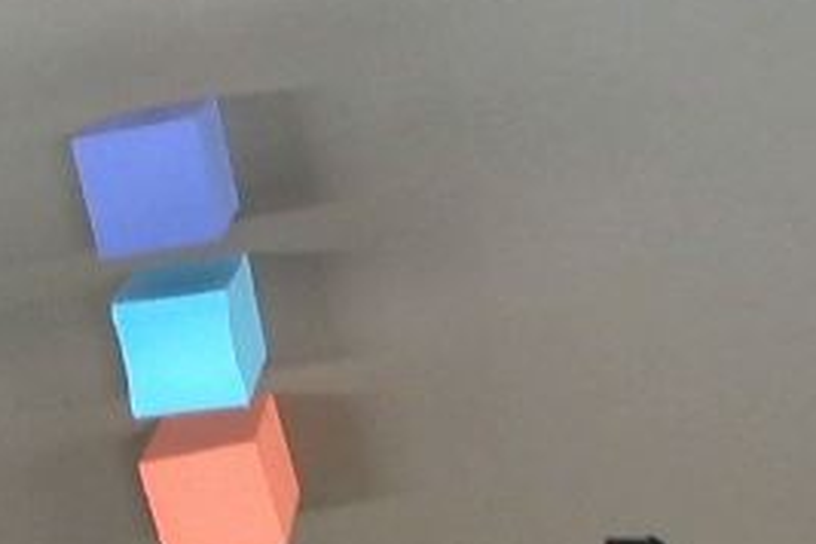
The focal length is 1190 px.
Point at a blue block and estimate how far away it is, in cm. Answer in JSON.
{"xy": [187, 316], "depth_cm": 56.4}
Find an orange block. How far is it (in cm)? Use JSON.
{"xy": [221, 484], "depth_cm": 59.0}
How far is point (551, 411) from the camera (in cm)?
63.0
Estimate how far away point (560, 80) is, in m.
0.59
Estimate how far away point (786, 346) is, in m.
0.61
